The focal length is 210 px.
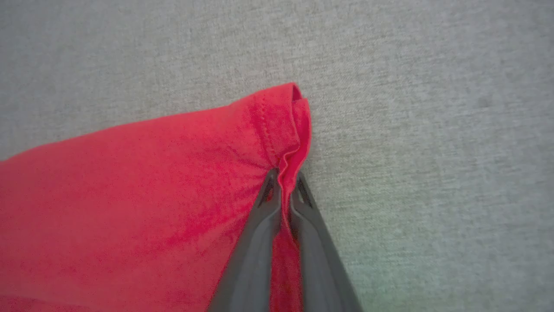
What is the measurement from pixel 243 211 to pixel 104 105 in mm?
103

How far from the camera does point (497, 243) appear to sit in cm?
8.5

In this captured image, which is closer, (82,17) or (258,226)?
(258,226)

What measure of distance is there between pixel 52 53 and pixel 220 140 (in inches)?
5.81

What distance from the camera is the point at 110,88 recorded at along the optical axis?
0.400 feet

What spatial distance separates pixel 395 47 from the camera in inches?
3.90

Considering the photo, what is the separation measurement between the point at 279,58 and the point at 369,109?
0.165ft

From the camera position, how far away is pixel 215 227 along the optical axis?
0.099 m

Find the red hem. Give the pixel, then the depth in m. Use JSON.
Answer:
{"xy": [298, 116], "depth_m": 0.093}

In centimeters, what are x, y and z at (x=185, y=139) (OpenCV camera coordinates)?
(-4.4, -0.8, 10.3)

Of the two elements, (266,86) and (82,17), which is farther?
(82,17)

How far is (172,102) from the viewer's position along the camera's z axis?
0.370ft

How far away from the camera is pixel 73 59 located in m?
0.131

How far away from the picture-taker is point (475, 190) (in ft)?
0.288

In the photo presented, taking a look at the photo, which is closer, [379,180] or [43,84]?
[379,180]

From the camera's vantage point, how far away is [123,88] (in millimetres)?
120

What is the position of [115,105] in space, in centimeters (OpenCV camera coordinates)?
(-9.2, -2.9, 11.9)
